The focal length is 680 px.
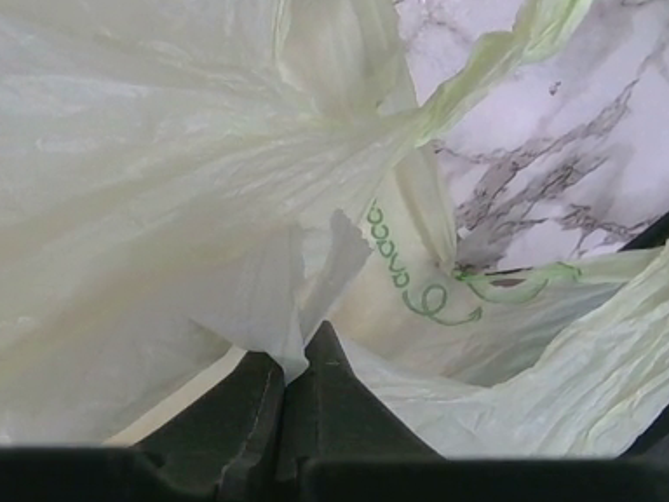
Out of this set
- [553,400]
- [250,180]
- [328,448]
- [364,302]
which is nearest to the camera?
[328,448]

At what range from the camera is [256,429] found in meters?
0.086

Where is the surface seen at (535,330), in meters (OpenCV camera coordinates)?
(0.101, 0.040, 0.344)

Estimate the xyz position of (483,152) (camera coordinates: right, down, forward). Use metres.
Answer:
(0.073, -0.048, 0.335)

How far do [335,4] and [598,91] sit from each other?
0.146m

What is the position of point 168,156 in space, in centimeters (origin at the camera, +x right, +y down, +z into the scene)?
(-6.4, -3.6, 26.1)

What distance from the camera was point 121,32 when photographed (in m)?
0.258

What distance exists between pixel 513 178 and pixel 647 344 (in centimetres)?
10.3

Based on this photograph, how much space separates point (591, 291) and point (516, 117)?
95 mm

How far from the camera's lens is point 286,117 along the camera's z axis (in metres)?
0.267

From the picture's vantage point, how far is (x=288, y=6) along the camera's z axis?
0.894ft

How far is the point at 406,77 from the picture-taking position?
0.303m

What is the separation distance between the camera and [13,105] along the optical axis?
0.819ft

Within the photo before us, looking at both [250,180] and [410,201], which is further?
[410,201]

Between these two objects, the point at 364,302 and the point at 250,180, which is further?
the point at 364,302

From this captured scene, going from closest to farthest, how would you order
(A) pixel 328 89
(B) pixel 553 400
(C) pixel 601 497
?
(C) pixel 601 497 → (A) pixel 328 89 → (B) pixel 553 400

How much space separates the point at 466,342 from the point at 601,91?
0.144m

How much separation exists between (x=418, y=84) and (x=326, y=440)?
25.3 cm

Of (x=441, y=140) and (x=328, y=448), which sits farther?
(x=441, y=140)

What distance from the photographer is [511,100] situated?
12.94 inches

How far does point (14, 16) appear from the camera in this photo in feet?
0.809

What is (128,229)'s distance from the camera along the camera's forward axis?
0.265 m

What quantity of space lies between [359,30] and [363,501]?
27.8 centimetres
